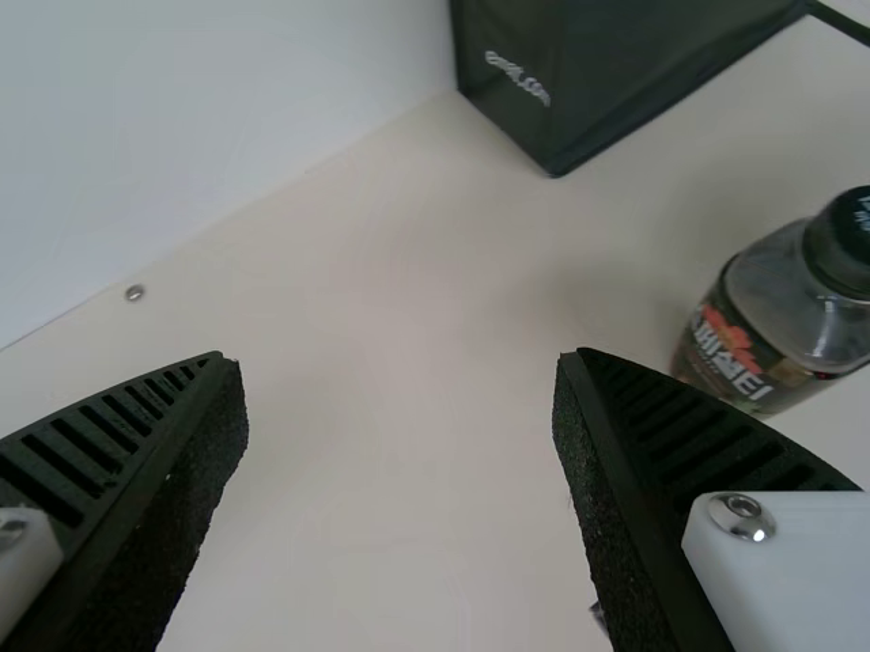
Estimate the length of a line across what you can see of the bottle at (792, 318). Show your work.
Physical span ≈ 6.8 cm
Edges: (751, 245), (830, 385)
Span in the image = √((830 - 751)² + (385 - 245)²) = 161 px
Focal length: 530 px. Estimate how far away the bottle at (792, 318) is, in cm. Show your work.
Depth = focal length × physical span / span in the image = 530 × 6.8 / 161 = 22.4 cm
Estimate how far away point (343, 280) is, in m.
0.393
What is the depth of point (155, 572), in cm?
7.8
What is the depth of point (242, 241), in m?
0.418
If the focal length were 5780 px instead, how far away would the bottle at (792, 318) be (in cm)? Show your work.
Depth = focal length × physical span / span in the image = 5780 × 6.8 / 161 = 244.1 cm
